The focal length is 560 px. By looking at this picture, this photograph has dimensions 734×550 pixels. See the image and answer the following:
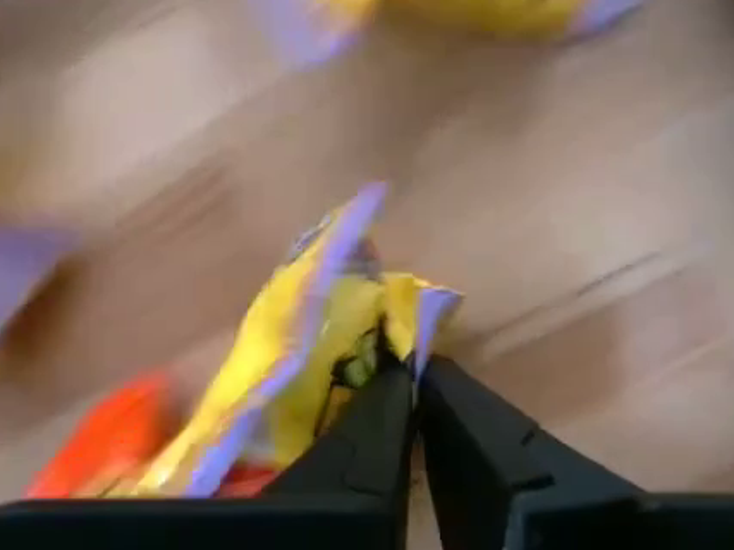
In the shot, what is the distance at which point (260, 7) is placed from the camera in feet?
0.394

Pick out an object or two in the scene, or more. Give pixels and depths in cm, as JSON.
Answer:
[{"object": "yellow candy", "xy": [306, 348], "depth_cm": 9.5}, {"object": "orange candy", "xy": [110, 449], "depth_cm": 11.7}]

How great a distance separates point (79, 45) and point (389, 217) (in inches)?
3.32

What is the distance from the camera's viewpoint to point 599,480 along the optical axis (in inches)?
2.38

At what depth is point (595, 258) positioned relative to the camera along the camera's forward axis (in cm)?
10.7

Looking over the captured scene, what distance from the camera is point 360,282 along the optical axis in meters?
0.101

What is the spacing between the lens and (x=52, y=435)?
0.136 meters

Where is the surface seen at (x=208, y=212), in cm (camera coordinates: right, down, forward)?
(-3.5, -1.4, 12.5)

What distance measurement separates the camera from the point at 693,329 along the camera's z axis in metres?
0.103

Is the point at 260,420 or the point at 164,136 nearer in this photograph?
the point at 260,420

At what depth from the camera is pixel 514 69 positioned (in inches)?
4.29

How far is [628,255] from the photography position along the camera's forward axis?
10.5 cm

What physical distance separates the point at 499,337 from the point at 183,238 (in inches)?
2.87

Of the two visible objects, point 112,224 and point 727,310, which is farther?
point 112,224

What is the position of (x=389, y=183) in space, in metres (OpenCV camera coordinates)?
(0.005, -0.019, 0.115)

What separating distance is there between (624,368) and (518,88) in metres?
0.058

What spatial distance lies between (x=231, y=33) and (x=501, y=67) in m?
0.059
